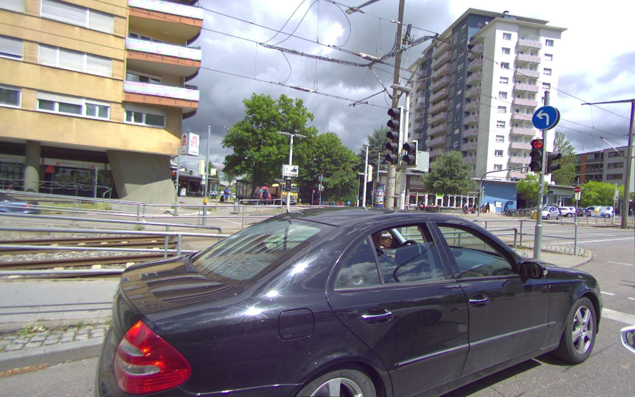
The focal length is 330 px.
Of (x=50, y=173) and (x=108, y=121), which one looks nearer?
(x=108, y=121)

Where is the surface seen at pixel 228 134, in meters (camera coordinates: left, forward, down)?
(8.33, 29.65, -5.79)

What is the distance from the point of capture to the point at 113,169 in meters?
23.4

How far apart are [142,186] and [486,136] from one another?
204 feet

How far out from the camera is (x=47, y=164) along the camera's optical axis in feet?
77.0

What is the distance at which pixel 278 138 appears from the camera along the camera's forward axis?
29.3m

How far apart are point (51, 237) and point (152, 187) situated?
49.1 feet

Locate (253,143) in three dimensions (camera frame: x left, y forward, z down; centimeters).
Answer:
(633, 3125, -532)

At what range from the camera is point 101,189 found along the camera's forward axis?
25259mm

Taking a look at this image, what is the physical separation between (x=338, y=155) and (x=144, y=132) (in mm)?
44402

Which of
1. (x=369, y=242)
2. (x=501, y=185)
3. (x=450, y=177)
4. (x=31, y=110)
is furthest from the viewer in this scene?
(x=501, y=185)

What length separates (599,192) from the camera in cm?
5735

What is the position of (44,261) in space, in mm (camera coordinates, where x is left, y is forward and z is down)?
(5775, 6833, 1226)

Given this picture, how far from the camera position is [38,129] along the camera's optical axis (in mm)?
20165

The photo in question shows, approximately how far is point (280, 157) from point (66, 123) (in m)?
16.4

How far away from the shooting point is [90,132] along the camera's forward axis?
21.4m

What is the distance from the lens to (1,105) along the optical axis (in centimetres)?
1935

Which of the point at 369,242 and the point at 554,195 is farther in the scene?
the point at 554,195

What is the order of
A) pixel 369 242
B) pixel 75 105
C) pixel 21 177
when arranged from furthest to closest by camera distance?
1. pixel 21 177
2. pixel 75 105
3. pixel 369 242

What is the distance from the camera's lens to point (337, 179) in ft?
197

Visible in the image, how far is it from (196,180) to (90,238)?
1856 inches

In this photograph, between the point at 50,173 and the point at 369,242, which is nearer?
the point at 369,242

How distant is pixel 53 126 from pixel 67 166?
4.63 m
